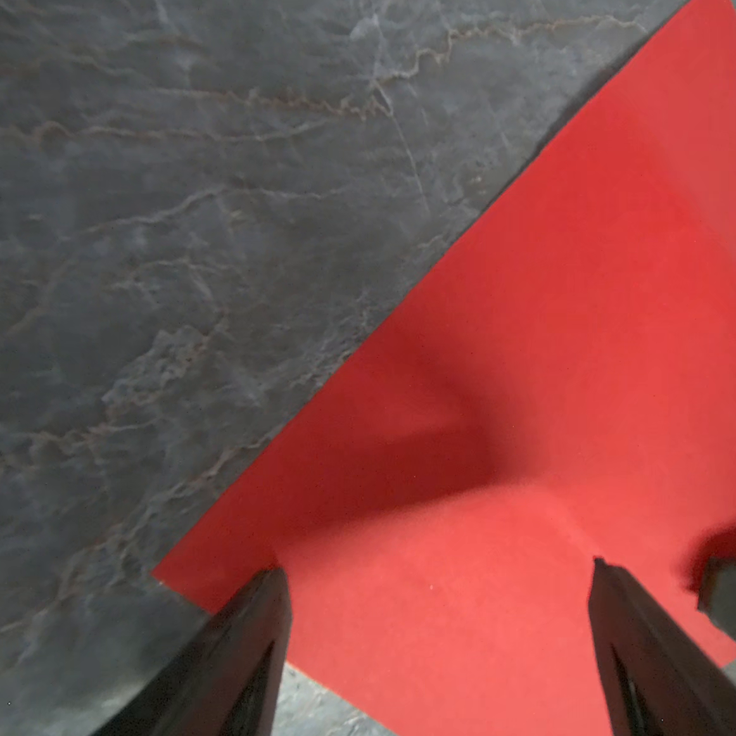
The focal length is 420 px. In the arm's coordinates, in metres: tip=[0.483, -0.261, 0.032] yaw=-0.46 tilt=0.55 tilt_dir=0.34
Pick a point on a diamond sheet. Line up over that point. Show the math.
Diamond sheet: pixel (574, 358)
Where the gripper would land: (411, 567)
Offset right in the image ≈ 0.048 m
Offset up in the image ≈ 0.048 m
Image right, in the arm's axes = (cos(yaw), sin(yaw)) = (cos(-0.46), sin(-0.46)) = (0.896, -0.444)
Image up, in the arm's axes = (-sin(yaw), cos(yaw)) = (0.444, 0.896)
Move = offset right × image right + offset up × image up = 0.048 × (0.896, -0.444) + 0.048 × (0.444, 0.896) = (0.064, 0.022) m
Target = tip + move = (0.483, -0.261) + (0.064, 0.022) = (0.547, -0.239) m
Distance to move = √(0.064² + 0.022²) = 0.068 m
Already lined up (within 0.02 m)? 0.068 ≥ 0.02, so no
